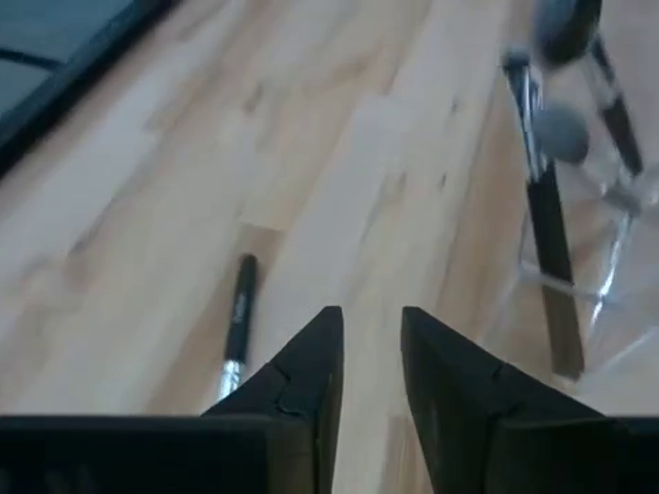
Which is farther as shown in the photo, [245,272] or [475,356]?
[245,272]

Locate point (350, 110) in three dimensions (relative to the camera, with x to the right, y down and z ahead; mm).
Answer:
(17, -108, 353)

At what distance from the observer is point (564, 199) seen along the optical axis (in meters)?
0.29

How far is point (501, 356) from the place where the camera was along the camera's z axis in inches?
9.21

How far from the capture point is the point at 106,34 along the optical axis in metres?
0.42

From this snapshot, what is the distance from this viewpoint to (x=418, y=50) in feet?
1.28

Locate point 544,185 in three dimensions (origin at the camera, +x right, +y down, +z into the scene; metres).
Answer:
(0.086, -0.024, 0.176)

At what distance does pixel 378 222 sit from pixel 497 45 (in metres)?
0.22

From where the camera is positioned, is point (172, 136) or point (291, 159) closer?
point (291, 159)

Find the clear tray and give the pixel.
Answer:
(619, 206)

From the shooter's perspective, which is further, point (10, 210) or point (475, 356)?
point (10, 210)

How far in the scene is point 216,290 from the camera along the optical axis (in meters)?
0.27

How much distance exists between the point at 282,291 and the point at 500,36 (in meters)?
0.31

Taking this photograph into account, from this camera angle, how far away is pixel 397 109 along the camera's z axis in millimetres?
350

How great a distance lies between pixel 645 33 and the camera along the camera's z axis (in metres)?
0.38

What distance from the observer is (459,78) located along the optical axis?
14.36 inches

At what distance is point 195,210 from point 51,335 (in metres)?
0.12

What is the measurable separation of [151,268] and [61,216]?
0.299ft
